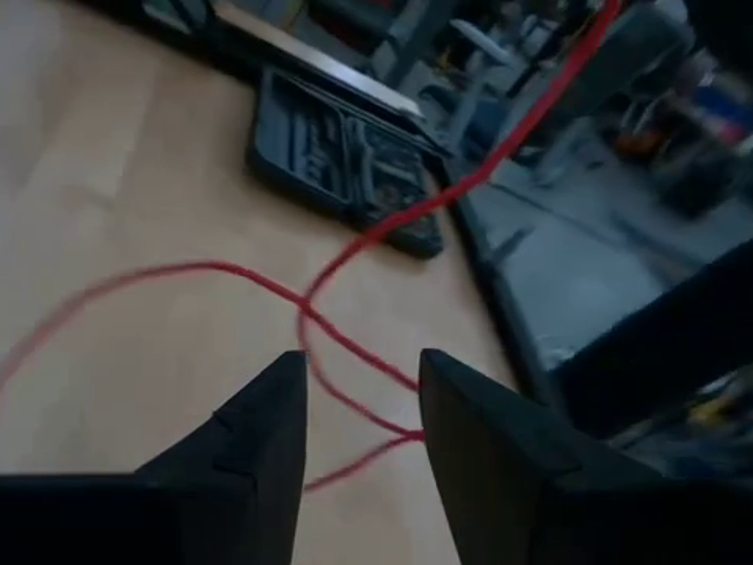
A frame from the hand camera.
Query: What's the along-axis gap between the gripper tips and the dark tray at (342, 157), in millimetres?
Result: Looks like 359mm.
